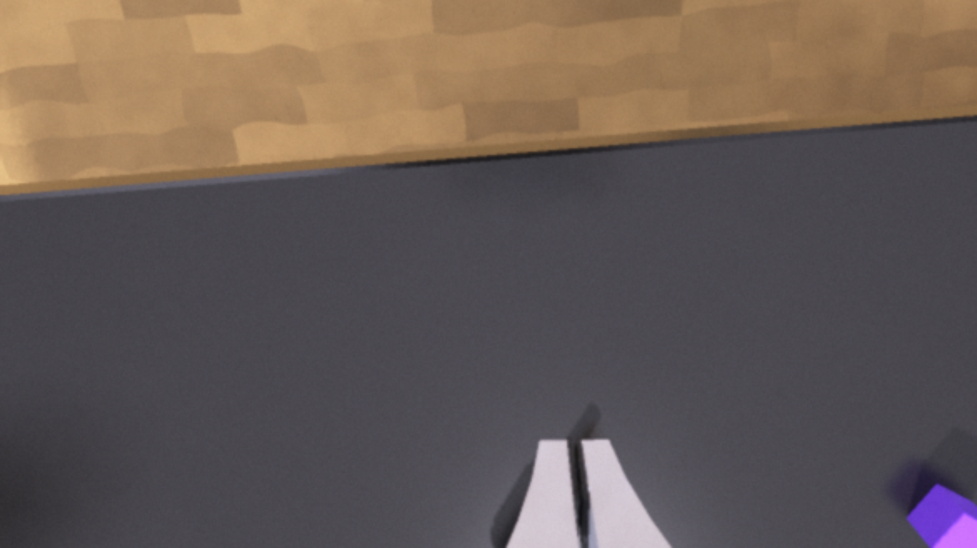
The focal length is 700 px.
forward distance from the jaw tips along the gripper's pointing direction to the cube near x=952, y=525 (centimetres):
12
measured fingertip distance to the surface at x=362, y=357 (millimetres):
163
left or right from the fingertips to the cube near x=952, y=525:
right
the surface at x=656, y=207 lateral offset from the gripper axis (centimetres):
4 right
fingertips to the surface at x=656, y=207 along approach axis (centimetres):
14
